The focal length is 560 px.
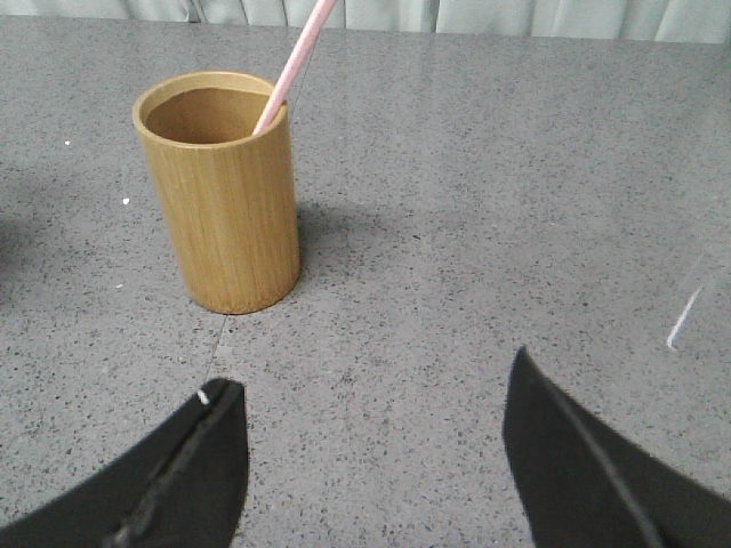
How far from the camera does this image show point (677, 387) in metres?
0.337

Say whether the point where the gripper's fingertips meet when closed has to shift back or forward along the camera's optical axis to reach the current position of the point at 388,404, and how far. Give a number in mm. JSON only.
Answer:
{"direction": "forward", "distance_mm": 210}

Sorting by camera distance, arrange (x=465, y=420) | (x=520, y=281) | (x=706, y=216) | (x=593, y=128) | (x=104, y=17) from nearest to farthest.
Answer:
1. (x=465, y=420)
2. (x=520, y=281)
3. (x=706, y=216)
4. (x=593, y=128)
5. (x=104, y=17)

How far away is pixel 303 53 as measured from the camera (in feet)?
0.956

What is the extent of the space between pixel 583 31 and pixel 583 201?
12.47 inches

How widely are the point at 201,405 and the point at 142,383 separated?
263 millimetres

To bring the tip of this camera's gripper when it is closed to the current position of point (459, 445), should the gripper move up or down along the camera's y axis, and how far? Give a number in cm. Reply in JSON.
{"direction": "down", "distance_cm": 7.0}

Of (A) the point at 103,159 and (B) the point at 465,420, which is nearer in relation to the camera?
(B) the point at 465,420

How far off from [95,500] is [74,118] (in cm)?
55.5

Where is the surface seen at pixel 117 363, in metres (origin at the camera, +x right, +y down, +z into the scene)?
(-0.150, 0.063, 0.346)

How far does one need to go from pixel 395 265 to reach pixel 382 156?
0.446 ft

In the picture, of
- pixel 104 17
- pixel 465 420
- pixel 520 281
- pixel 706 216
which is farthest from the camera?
pixel 104 17

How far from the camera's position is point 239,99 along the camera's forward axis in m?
0.341

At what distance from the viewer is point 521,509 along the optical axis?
11.26 inches

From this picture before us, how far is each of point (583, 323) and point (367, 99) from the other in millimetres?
320

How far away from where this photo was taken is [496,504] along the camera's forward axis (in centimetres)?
28.8

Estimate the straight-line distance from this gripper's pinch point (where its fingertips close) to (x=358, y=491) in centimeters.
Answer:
19.6

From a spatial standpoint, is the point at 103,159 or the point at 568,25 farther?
the point at 568,25

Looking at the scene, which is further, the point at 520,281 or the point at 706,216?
the point at 706,216

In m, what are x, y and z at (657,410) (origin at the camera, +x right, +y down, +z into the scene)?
(0.170, 0.086, 0.326)

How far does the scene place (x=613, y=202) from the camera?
1.507 feet

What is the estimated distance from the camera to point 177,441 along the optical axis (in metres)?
0.087

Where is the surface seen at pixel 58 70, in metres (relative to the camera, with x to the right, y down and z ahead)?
(-0.325, -0.204, 0.609)

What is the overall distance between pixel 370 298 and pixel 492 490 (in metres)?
0.144

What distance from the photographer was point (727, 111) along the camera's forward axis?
22.07 inches

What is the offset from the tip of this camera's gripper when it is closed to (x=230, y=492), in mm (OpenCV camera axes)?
(-27, 11, -13)

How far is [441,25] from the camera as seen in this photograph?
2.224ft
